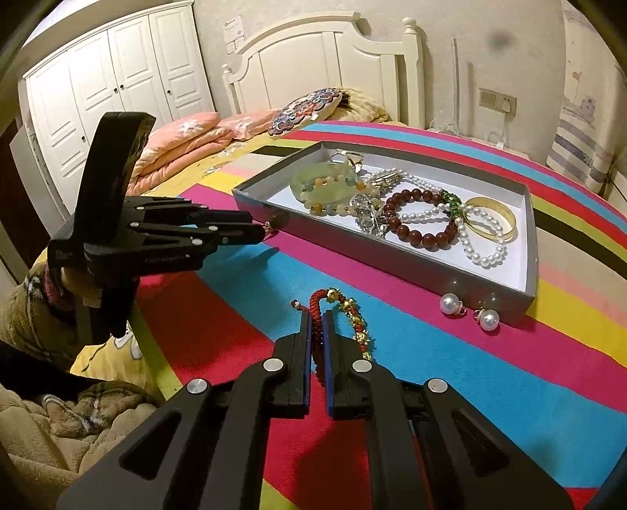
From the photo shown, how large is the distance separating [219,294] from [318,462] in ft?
0.478

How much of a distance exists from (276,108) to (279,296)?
1.685 meters

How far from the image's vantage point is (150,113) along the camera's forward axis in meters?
1.471

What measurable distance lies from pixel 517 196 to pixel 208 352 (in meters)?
0.334

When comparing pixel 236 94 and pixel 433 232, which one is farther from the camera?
pixel 236 94

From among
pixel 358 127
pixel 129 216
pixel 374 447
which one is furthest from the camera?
pixel 358 127

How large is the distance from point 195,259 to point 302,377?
105 mm

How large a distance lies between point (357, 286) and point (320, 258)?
0.139 ft

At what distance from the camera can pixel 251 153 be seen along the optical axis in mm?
458

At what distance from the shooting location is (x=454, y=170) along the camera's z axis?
237mm

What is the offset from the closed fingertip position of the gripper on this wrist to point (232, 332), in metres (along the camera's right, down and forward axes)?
(-0.060, 0.015, 0.030)

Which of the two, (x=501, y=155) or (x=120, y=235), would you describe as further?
(x=501, y=155)

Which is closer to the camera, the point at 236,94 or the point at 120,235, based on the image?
the point at 120,235

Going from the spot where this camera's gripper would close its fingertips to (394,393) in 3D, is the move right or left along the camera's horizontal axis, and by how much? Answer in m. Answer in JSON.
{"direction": "right", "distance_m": 0.022}

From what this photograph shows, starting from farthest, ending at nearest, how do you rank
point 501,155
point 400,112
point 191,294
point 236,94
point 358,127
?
point 236,94 → point 400,112 → point 358,127 → point 501,155 → point 191,294

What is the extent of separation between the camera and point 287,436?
0.105m

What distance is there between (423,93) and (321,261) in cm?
111.8

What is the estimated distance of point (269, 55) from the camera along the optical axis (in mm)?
1144

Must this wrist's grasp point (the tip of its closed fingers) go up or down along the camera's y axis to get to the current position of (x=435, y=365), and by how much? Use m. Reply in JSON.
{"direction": "down", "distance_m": 0.025}

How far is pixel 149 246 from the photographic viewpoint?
0.121m

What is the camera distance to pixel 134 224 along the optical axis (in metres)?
0.139

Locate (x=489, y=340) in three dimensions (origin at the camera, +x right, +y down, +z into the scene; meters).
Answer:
(0.111, 0.052, 0.119)

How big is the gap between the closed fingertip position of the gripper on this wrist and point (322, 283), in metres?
0.053

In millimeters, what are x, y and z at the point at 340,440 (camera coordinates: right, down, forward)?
(13, 94, 99)

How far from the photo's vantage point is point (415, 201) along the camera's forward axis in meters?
0.234

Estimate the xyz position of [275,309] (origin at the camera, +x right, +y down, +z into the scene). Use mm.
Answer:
(-29, 36, 169)

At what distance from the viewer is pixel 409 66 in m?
0.756
